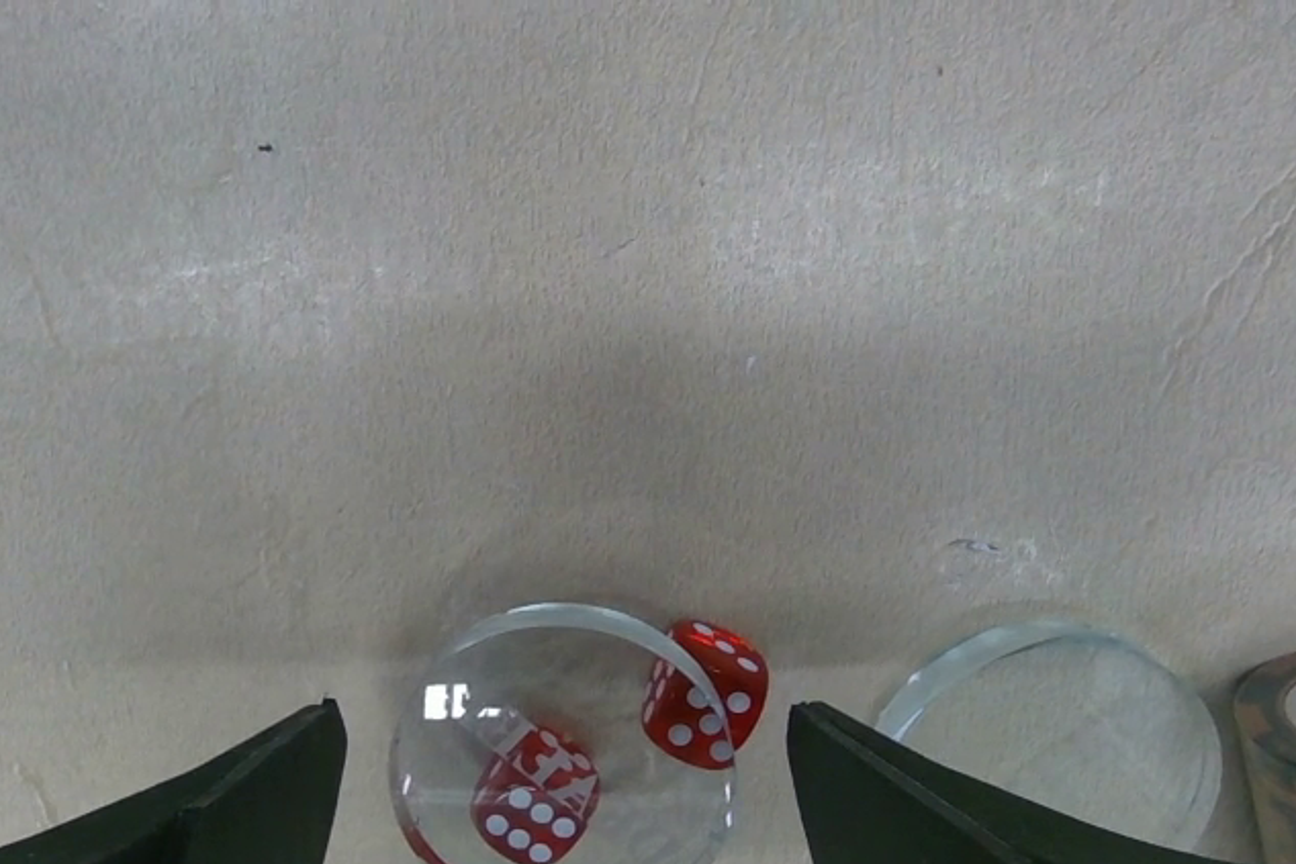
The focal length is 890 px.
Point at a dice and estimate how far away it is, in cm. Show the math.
Location: (681, 724)
Opposite edges: (679, 758), (731, 631)
Apparent size = √((731 − 679)² + (758 − 631)²) = 137 px
True size ≈ 2.4 cm
Depth = focal length × true size / apparent size = 890 × 2.4 / 137 = 15.6 cm
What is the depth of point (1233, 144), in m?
0.136
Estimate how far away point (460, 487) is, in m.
0.157
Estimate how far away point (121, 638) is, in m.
0.168
